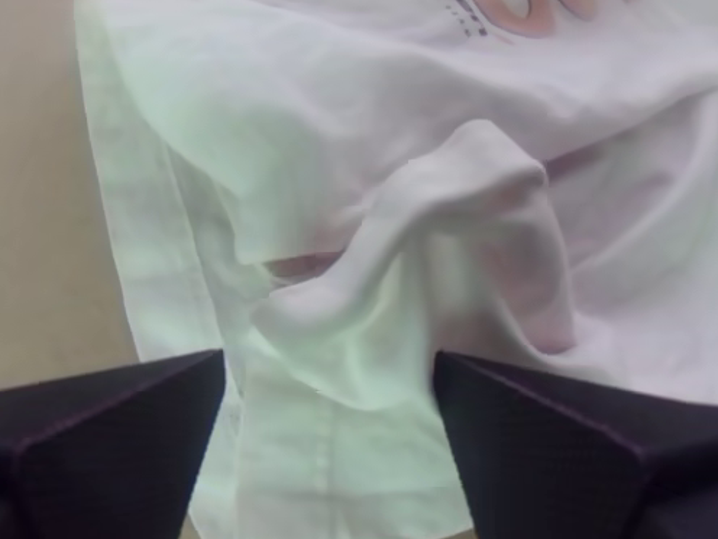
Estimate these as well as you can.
> Please tell me the depth of point (246, 390) as seen from the camera. Use a full sentence.
Relative to the camera, point (246, 390) sits at a depth of 154 mm.
> What's the range from the camera to point (172, 354)? Use a full sentence.
The range from the camera to point (172, 354) is 152 mm.
> Estimate how far from the lens point (323, 432) is. Use a full sentence.
The distance from the camera to point (323, 432) comes out to 155 mm.
> Distance of point (379, 67) relative to point (246, 390)? Use a full sentence.
distance from point (246, 390) to point (379, 67) is roughly 110 mm
> Does point (230, 254) sit beyond the 360 mm mark from the camera?
no
